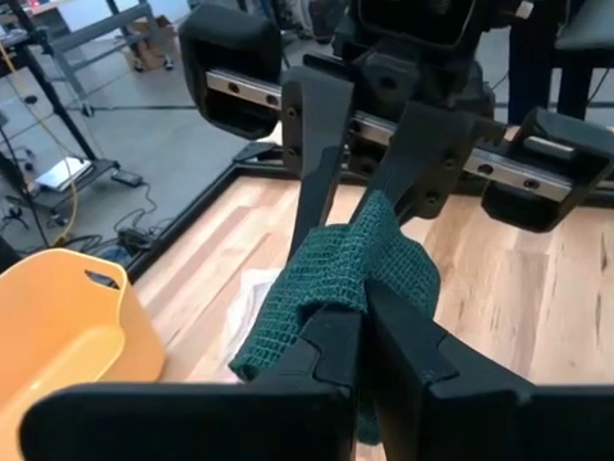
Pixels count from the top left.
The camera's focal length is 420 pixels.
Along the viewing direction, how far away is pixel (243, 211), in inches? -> Estimated at 25.4in.
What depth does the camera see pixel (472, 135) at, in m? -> That's 0.151m.
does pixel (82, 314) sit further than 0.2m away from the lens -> Yes.
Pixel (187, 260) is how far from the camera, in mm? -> I'd say 586mm.
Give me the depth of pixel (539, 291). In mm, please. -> 403mm, roughly.
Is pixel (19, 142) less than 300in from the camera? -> Yes.
